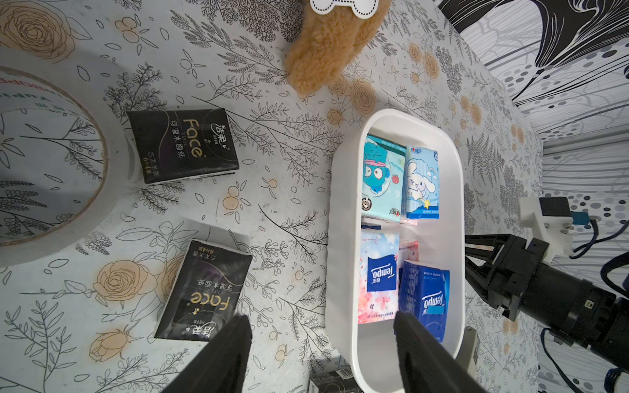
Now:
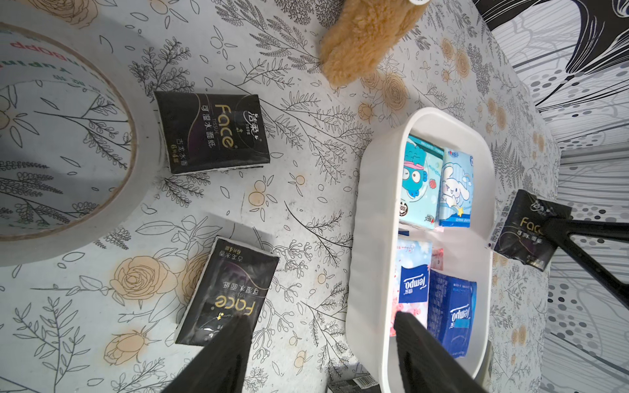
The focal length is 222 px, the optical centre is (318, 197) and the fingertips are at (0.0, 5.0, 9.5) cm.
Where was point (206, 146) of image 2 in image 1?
[177, 157]
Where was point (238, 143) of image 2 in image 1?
[207, 152]
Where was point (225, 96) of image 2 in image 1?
[193, 111]
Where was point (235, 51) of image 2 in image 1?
[204, 70]
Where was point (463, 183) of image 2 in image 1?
[427, 177]
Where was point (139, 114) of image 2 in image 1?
[109, 132]
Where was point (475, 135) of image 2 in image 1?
[437, 132]
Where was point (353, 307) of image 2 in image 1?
[330, 301]
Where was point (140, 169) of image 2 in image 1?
[112, 180]
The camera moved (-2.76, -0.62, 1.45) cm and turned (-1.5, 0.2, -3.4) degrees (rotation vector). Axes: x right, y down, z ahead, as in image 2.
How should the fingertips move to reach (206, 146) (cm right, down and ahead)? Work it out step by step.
In image 1: (177, 157)
Lens distortion: small
Corrected for the turn = (177, 157) rotated by (1.5, -0.2, 3.4) degrees = (178, 142)
Shift in x = 178 − 206 = -28 px
Pixels from centre = 178 − 318 = -140 px
Depth = (focal length × move right − pixels from centre × move ahead) ÷ shift = (222 × (-2.76) − (-140) × 1.45) ÷ (-28) = (-612.72 − (-203)) ÷ (-28) = -409.72 ÷ (-28) = 14.6 cm
Right of the camera ≈ -7.3 cm
Down from the camera ≈ -3.2 cm
Offset = (right, down, depth) − fingertips = (-7.3, -3.2, 14.6) − (0.0, 5.0, 9.5) = (-7.3, -8.2, 5.1) cm
Would closing now pinch that exact spot? no
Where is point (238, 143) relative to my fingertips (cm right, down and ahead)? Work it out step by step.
In image 1: (207, 152)
Lens distortion: small
Corrected for the turn = (207, 152) rotated by (1.5, -0.2, 3.4) degrees = (208, 139)
Shift in x = 208 − 238 = -30 px
Pixels from centre = 208 − 318 = -110 px
Depth = (focal length × move right − pixels from centre × move ahead) ÷ shift = (222 × (-2.76) − (-110) × 1.45) ÷ (-30) = (-612.72 − (-159.5)) ÷ (-30) = -453.22 ÷ (-30) = 15.1 cm
Right of the camera ≈ -5.4 cm
Down from the camera ≈ -3.5 cm
Offset = (right, down, depth) − fingertips = (-5.4, -3.5, 15.1) − (0.0, 5.0, 9.5) = (-5.4, -8.5, 5.6) cm
Would closing now pinch that exact spot? no
